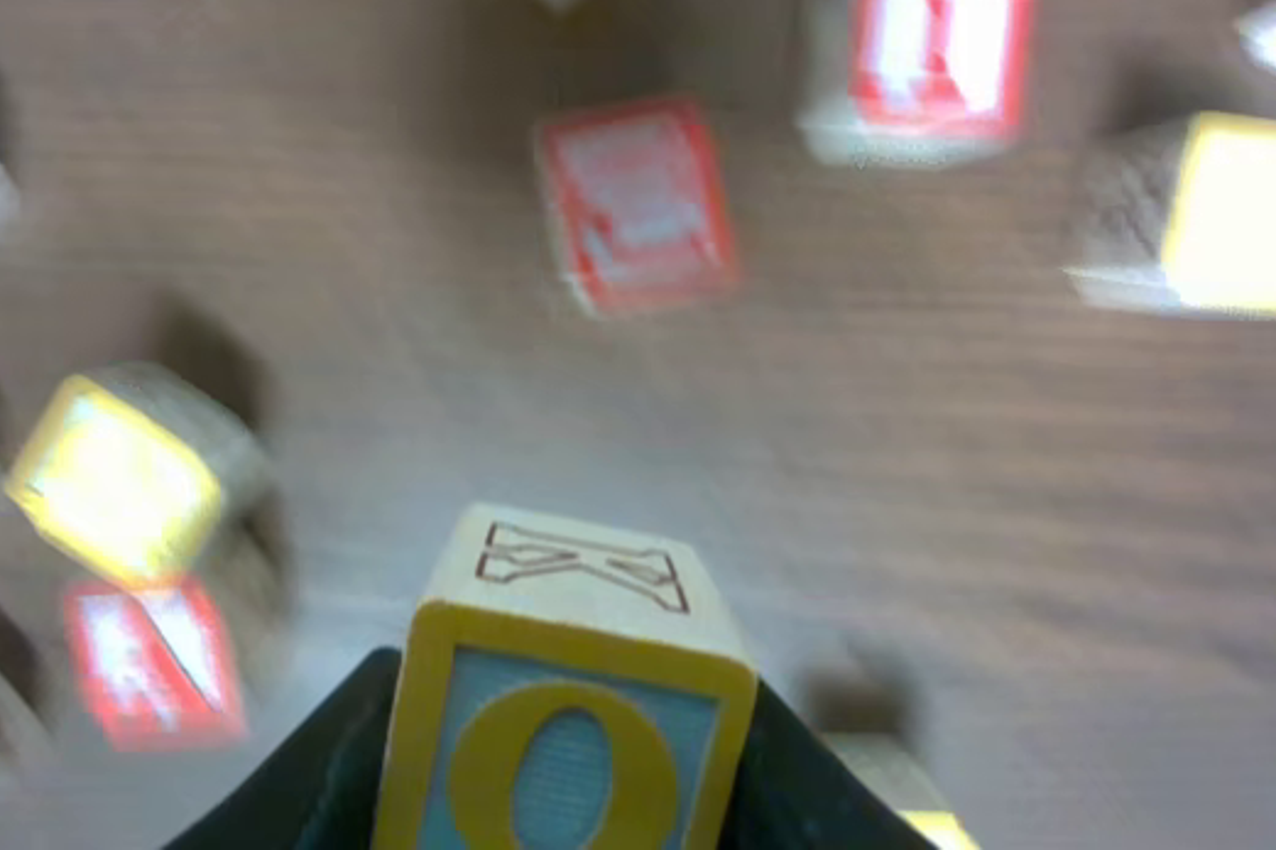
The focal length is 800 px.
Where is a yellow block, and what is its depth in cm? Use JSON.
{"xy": [118, 493], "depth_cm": 15.7}
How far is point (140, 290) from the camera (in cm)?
18.1
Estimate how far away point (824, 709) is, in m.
0.196
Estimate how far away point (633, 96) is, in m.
0.174
